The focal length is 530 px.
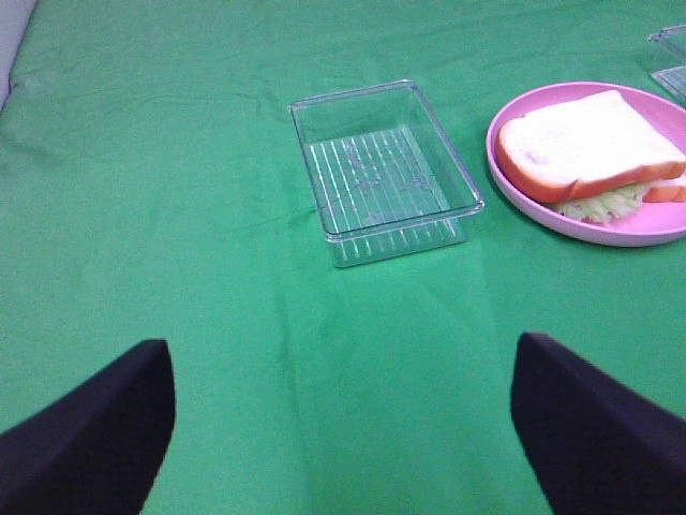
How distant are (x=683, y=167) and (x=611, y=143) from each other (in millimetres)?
59

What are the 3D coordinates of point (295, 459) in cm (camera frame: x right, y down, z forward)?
(-3.0, 14.8, 35.0)

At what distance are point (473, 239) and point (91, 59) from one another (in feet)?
1.810

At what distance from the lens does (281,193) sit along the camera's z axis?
1.692 feet

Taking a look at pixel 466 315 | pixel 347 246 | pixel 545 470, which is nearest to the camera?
pixel 545 470

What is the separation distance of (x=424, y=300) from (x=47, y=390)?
0.292m

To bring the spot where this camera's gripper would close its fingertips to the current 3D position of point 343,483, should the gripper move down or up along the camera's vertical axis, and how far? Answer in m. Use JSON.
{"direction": "down", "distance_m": 0.127}

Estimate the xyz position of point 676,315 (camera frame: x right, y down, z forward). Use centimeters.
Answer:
(25.5, 6.2, 40.5)

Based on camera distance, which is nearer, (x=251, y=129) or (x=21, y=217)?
(x=21, y=217)

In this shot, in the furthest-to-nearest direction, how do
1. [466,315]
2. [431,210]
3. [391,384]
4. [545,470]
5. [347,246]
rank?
1. [431,210]
2. [347,246]
3. [466,315]
4. [391,384]
5. [545,470]

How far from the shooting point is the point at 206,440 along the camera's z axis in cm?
36.2

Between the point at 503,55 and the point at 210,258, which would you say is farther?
the point at 503,55

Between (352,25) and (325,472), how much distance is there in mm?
582

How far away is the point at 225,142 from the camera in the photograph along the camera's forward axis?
1.879ft

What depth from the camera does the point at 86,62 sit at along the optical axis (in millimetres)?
695

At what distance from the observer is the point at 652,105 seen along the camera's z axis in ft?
1.756

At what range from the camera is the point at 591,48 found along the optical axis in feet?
2.146

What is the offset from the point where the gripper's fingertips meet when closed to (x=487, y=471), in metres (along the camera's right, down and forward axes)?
(0.093, 0.119, 0.218)

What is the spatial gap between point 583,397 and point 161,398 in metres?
0.082

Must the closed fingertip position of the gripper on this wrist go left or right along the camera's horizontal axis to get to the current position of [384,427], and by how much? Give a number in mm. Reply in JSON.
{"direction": "right", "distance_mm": 29}

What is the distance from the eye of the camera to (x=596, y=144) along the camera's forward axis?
1.509 ft

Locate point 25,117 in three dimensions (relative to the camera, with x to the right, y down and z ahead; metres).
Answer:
(-0.367, -0.135, 0.621)

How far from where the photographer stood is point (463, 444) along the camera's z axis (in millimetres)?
351

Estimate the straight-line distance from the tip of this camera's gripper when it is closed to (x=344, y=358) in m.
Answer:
0.281

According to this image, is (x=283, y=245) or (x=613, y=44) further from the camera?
(x=613, y=44)

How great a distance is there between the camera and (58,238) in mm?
493

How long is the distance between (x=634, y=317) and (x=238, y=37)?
22.82 inches
